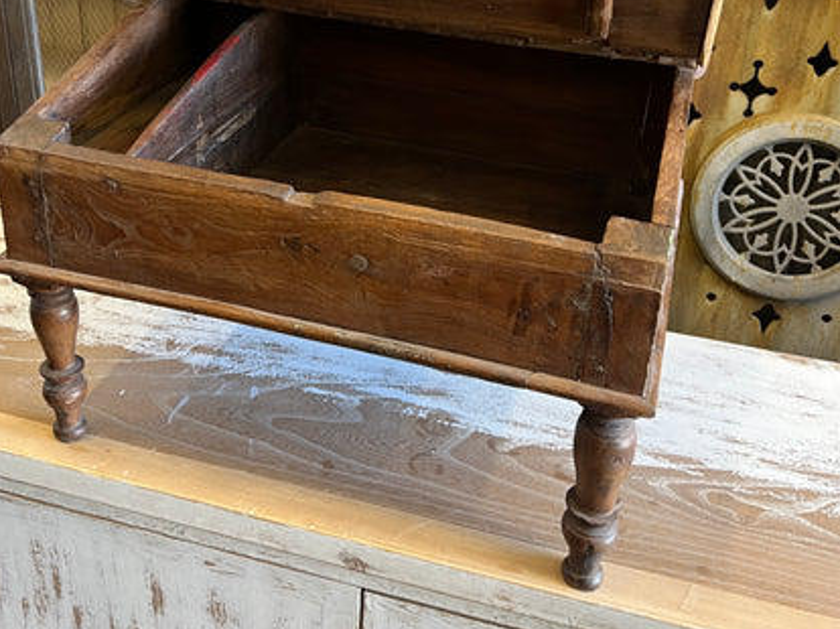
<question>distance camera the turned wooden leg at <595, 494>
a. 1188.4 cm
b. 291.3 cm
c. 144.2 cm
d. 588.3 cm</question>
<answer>c.</answer>
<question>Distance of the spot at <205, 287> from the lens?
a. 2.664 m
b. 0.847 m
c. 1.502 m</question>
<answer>c.</answer>
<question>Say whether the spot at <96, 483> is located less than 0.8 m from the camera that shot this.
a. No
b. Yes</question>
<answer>a.</answer>
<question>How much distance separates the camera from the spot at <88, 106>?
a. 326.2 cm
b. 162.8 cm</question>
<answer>b.</answer>
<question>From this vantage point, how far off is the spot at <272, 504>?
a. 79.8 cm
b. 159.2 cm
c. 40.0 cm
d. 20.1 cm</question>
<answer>b.</answer>
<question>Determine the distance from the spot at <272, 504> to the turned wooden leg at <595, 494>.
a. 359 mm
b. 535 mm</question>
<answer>a.</answer>
